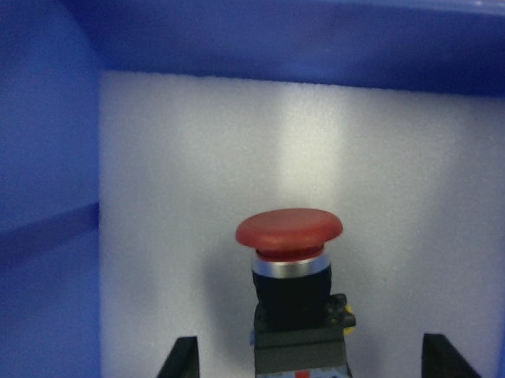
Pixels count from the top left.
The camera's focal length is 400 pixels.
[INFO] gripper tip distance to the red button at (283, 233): 0.052 meters.
